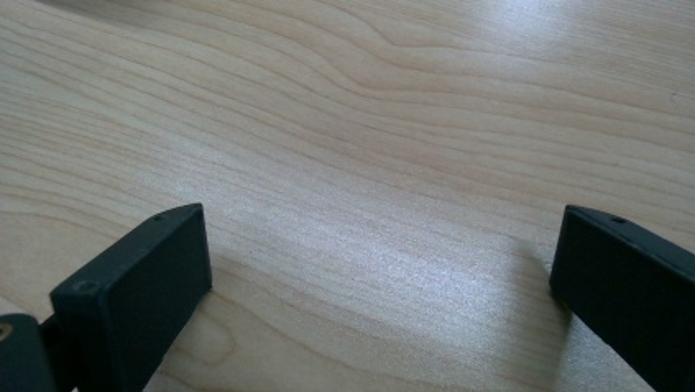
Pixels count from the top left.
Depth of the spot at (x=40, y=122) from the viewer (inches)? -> 4.9
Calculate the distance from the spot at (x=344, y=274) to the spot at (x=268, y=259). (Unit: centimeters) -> 2.2
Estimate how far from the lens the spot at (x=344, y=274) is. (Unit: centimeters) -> 10.0
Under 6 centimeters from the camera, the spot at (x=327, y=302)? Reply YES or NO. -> NO.
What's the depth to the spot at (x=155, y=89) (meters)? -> 0.130
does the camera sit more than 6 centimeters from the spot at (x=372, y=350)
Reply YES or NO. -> YES.
